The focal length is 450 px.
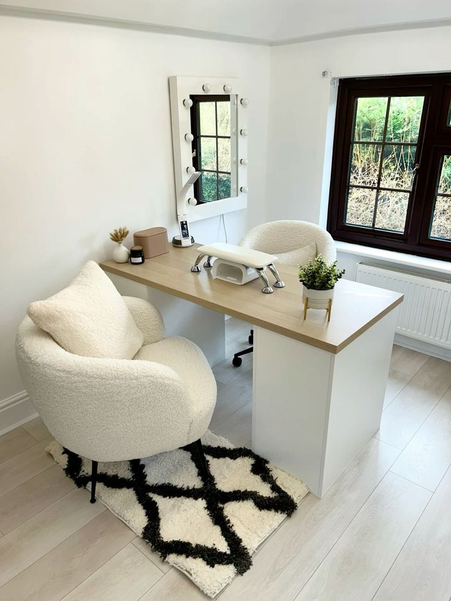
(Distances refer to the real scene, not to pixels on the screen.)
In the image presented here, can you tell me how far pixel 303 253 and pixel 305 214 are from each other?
761mm

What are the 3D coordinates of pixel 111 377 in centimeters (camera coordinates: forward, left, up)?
(151, 39, -26)

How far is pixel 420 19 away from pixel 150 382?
235 centimetres

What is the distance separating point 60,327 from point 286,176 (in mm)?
2250

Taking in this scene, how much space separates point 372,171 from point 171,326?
1.78m

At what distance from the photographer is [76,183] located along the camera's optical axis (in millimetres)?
2318

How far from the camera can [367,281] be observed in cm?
309

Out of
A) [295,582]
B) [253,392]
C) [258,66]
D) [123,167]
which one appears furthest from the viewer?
[258,66]

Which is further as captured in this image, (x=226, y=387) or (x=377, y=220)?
(x=377, y=220)

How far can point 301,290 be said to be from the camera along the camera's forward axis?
213 cm

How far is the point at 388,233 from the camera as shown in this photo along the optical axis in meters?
3.14

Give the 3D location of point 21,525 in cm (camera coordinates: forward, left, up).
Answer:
(181, 82, -91)

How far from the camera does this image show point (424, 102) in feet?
9.02

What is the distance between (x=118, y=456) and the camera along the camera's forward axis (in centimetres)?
171

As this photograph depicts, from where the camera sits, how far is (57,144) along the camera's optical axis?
7.18ft

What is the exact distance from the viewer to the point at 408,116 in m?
2.84

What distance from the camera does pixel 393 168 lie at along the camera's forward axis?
2998 millimetres

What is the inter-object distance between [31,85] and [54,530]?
6.30 feet

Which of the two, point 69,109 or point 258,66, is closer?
point 69,109

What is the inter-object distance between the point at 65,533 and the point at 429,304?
2377mm

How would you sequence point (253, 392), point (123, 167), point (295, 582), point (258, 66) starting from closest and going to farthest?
point (295, 582)
point (253, 392)
point (123, 167)
point (258, 66)

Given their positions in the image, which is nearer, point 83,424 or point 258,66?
point 83,424

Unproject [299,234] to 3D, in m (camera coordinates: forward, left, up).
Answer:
(2.72, -0.45, 0.40)
